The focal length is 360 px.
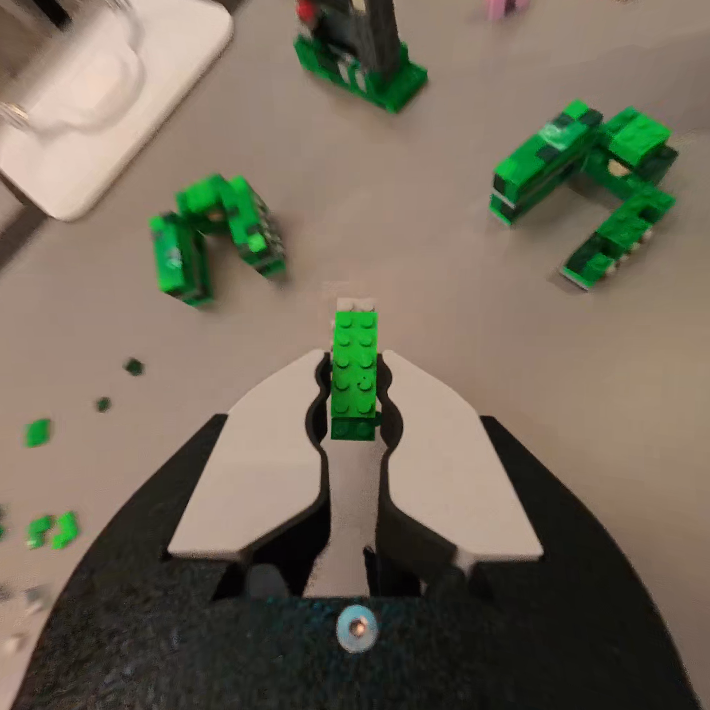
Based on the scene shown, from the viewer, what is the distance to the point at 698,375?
0.16 metres

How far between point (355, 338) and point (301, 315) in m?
0.09

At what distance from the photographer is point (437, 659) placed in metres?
0.04

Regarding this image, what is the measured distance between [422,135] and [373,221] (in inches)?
2.56

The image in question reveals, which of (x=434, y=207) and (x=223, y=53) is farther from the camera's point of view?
(x=223, y=53)

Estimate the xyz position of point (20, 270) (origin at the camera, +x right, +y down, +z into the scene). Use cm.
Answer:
(-27.7, -6.9, 30.1)

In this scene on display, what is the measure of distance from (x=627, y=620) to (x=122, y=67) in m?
0.46

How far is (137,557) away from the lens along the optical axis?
5.9cm

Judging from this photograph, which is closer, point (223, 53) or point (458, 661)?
point (458, 661)

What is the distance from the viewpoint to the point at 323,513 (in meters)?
0.07

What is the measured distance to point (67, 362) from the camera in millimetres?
257

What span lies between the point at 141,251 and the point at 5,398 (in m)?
0.15

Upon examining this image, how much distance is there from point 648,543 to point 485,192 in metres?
0.19

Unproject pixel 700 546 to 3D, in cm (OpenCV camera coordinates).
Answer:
(14.0, 7.8, 14.0)

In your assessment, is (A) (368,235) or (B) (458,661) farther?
(A) (368,235)

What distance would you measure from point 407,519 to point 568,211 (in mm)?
197

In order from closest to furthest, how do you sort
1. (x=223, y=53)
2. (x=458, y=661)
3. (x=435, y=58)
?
(x=458, y=661) < (x=435, y=58) < (x=223, y=53)

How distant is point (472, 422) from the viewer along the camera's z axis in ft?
0.30

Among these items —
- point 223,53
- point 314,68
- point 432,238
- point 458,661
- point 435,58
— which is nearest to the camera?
point 458,661

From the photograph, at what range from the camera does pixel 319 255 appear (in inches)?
9.04

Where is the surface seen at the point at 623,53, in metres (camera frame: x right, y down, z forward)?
(0.152, -0.169, 0.216)

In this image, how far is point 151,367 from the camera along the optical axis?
0.24 meters

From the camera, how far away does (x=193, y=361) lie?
9.06 inches
